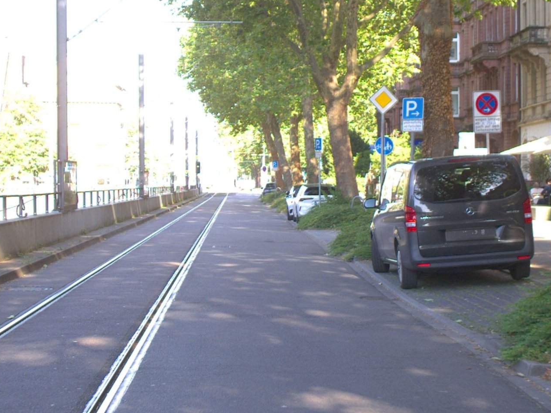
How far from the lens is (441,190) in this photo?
828 inches

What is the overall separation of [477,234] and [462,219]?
291 mm

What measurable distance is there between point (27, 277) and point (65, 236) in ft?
23.7

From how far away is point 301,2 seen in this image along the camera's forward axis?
1913 inches

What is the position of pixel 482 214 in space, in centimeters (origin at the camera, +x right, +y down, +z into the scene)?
(289, 11, 2088)

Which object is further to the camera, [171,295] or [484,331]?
[171,295]

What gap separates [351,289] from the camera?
922 inches

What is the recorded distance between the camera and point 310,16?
48.7 m

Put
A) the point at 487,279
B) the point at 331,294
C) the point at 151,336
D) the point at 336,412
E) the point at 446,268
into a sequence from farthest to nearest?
the point at 487,279 → the point at 331,294 → the point at 446,268 → the point at 151,336 → the point at 336,412

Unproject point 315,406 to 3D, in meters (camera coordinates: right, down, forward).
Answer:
(0.30, 1.48, 11.08)

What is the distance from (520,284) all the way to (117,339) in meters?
8.96

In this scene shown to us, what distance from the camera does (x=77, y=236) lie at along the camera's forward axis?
33.8 metres

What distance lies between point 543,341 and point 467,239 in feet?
26.9

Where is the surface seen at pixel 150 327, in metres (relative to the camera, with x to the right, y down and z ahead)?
(-1.45, 1.39, 17.16)

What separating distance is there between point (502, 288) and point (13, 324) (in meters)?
7.77

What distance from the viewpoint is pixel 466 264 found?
68.8 feet

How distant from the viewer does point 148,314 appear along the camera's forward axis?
1876 cm

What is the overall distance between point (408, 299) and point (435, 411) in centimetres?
1034

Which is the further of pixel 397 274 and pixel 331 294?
pixel 397 274

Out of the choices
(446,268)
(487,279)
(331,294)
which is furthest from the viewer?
(487,279)

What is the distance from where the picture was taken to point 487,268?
2087 centimetres

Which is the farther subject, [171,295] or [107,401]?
[171,295]

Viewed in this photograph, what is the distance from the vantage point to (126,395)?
38.8 feet
